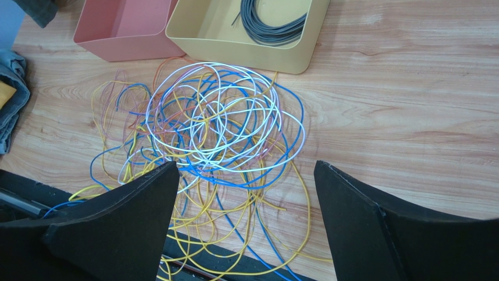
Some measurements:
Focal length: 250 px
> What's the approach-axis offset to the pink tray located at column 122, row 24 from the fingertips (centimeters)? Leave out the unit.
36.3
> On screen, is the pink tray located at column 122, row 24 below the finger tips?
Nope
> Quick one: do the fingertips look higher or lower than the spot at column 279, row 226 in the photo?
Higher
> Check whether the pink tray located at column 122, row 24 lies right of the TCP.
Nope
